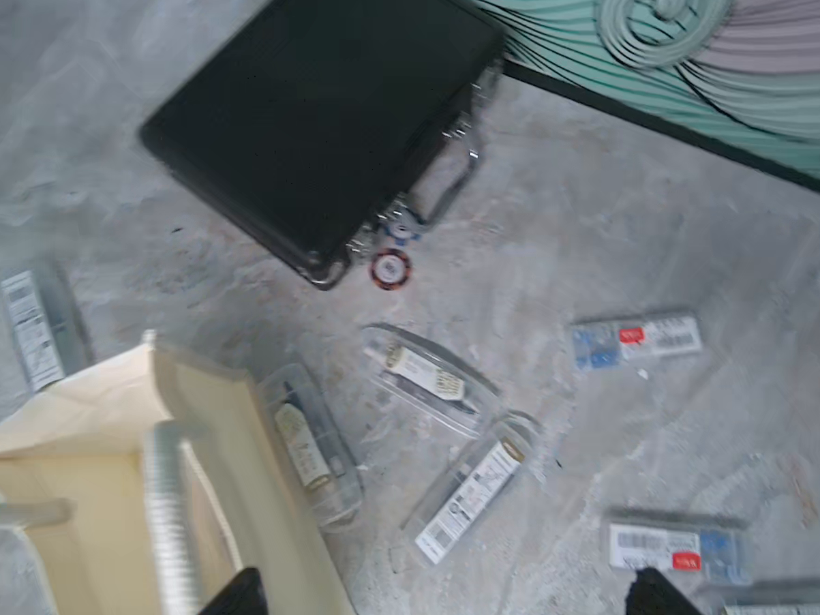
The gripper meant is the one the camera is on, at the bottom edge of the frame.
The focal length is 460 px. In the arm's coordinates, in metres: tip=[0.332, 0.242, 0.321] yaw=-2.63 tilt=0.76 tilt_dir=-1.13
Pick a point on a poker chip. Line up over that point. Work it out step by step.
Poker chip: at (392, 266)
Spot straight below the gripper: (414, 511)
Gap right in the image ≈ -0.024 m
Gap up in the image ≈ 0.212 m
Image right, in the arm's axes = (cos(yaw), sin(yaw)) = (cos(-2.63), sin(-2.63)) = (-0.872, -0.490)
Image up, in the arm's axes = (-sin(yaw), cos(yaw)) = (0.490, -0.872)
Move = gap right * image right + gap up * image up = -0.024 * (-0.872, -0.490) + 0.212 * (0.490, -0.872) = (0.125, -0.173) m
Target = tip + move = (0.332, 0.242) + (0.125, -0.173) = (0.457, 0.069) m
Length of the move = sqrt(0.125^2 + (-0.173)^2) = 0.213 m
Lined up before moving (within 0.02 m)? 0.213 >= 0.02, so no
